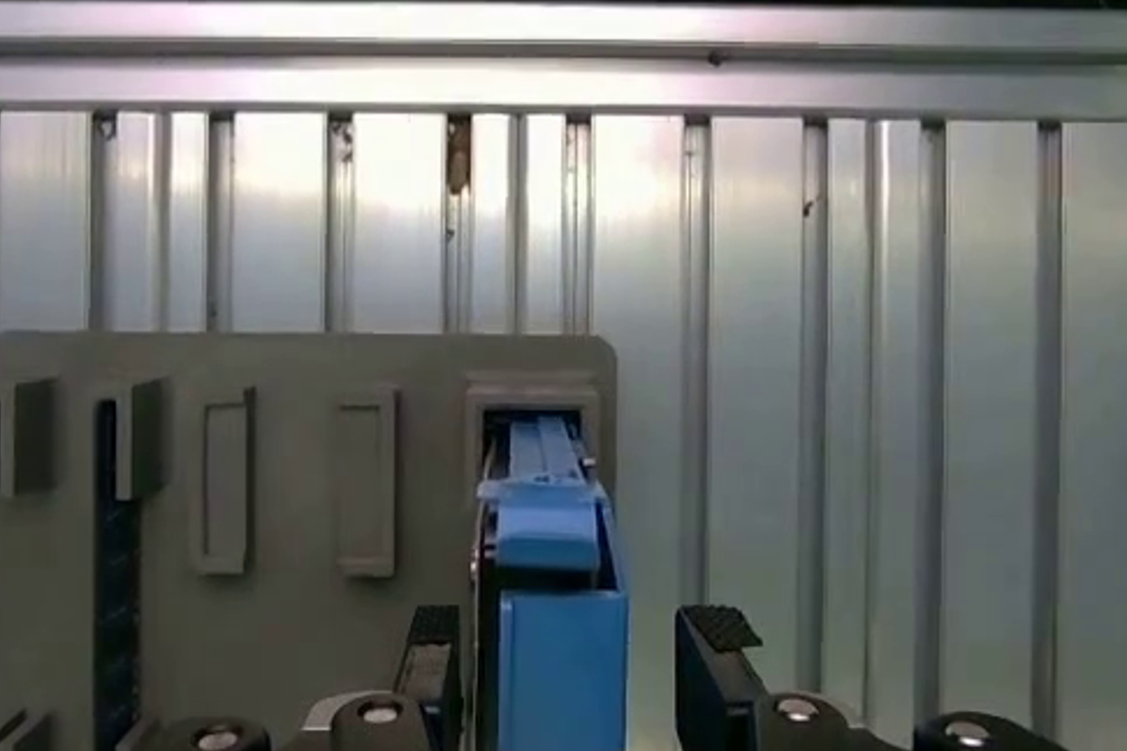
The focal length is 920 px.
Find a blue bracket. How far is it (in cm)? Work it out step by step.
Position in the image: (564, 606)
Opposite edges: (502, 592), (625, 582)
Span in the image = √((625 − 502)² + (592 − 582)²) = 123 px
Real span ≈ 2.1 cm
Depth = focal length × real span / span in the image = 920 × 2.1 / 123 = 15.7 cm
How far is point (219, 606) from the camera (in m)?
0.298
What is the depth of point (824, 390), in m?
0.310
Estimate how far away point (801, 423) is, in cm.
30.9
